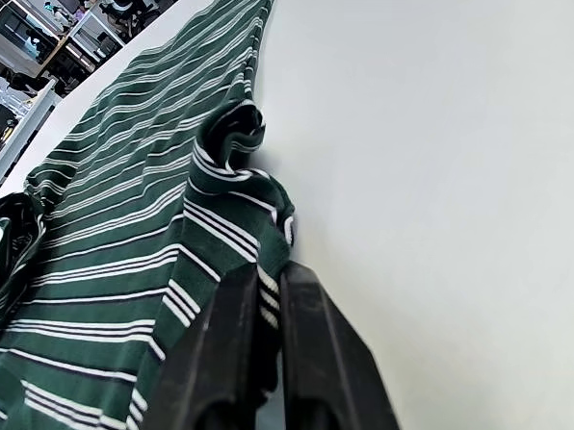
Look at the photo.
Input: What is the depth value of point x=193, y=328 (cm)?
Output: 6.4 centimetres from the camera.
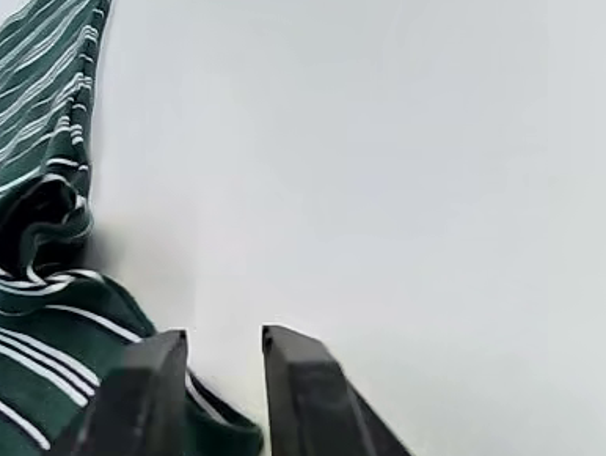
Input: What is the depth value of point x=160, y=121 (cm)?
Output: 22.7 centimetres from the camera.
